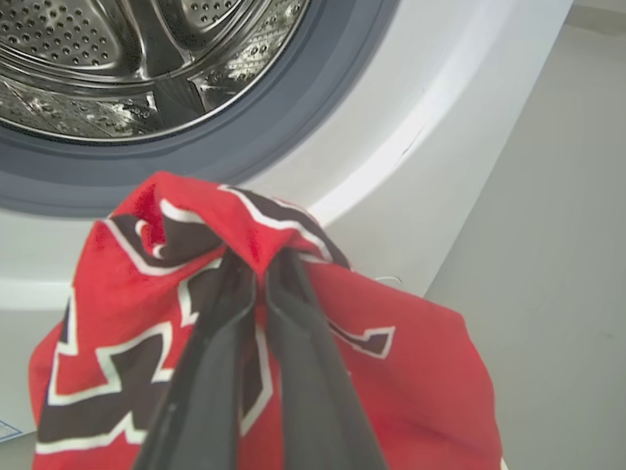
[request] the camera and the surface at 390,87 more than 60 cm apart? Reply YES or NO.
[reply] NO
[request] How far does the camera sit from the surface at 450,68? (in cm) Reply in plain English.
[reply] 30.4 cm, roughly.
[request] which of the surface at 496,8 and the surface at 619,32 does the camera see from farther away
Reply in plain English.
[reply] The surface at 619,32, it's more distant.
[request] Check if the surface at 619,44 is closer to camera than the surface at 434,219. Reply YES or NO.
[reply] NO
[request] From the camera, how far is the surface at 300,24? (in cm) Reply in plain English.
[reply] 30.8 cm from the camera.
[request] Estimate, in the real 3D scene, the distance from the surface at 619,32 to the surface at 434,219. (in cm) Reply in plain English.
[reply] They're about 130.9 cm apart.
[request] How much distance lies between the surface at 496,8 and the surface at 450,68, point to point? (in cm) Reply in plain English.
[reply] ~4.7 cm
